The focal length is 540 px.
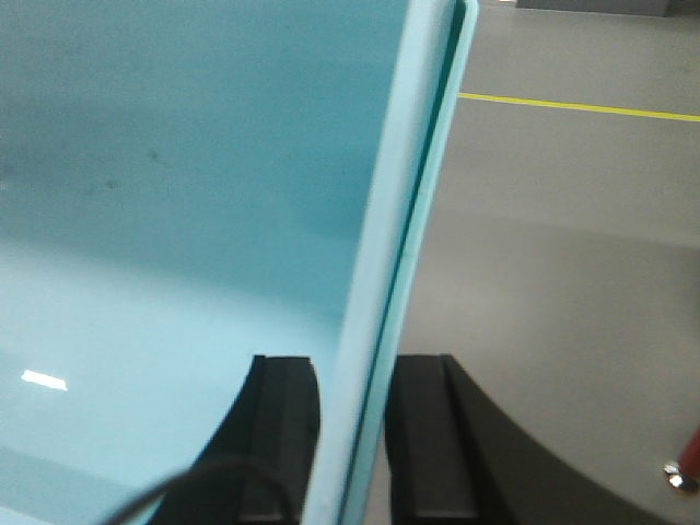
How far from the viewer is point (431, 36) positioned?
134 mm

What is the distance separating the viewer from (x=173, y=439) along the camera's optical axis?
220 millimetres

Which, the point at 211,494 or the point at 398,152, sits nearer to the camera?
the point at 211,494

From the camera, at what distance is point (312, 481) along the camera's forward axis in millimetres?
104

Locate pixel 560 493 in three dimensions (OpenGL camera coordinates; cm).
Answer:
(2.7, -3.3, -7.1)

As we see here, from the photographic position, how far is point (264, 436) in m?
0.09

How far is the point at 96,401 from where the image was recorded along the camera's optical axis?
0.22 meters

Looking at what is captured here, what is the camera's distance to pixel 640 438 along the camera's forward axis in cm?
124.2

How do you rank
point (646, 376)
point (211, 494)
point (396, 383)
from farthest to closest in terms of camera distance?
point (646, 376)
point (396, 383)
point (211, 494)

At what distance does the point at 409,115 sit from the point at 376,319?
1.89 inches

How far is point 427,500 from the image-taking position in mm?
79

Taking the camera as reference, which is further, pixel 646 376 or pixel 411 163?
pixel 646 376

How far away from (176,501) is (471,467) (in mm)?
43

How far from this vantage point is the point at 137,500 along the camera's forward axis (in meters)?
0.22

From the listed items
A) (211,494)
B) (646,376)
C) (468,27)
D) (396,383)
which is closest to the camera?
(211,494)

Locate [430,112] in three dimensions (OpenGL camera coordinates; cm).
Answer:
(2.2, 3.7, -15.0)

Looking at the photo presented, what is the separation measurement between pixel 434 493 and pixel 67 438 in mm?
192

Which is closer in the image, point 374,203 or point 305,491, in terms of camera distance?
point 305,491

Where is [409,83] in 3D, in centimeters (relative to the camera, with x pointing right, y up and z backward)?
(1.4, 3.8, -12.7)

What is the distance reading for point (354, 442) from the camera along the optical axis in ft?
0.37

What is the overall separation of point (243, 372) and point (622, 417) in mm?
1300

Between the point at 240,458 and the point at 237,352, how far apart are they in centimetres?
13.9

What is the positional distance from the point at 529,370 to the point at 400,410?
1318 millimetres
